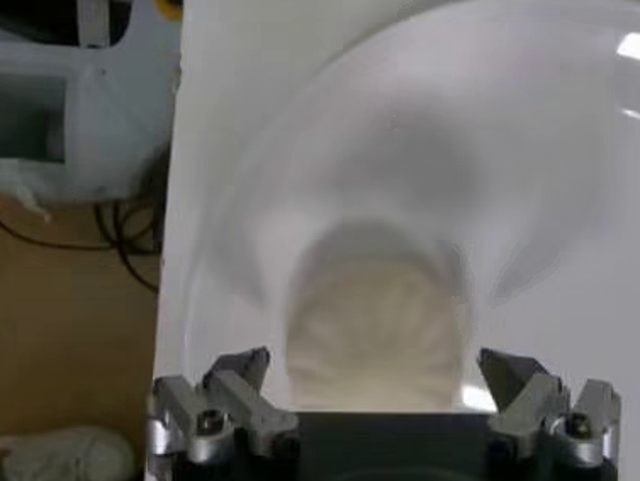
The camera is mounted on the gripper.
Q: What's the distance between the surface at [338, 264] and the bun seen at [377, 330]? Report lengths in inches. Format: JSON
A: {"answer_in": 2.0}
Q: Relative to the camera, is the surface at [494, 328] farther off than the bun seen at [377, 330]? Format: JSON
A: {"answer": true}
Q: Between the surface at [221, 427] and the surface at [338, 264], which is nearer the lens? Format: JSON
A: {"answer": "surface at [221, 427]"}
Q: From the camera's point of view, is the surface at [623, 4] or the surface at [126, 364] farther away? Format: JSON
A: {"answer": "surface at [126, 364]"}
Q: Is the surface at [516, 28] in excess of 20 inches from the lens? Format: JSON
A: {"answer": false}
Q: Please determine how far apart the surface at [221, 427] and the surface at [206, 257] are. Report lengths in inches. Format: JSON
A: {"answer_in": 4.6}
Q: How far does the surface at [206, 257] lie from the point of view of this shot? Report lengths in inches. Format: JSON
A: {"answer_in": 10.0}
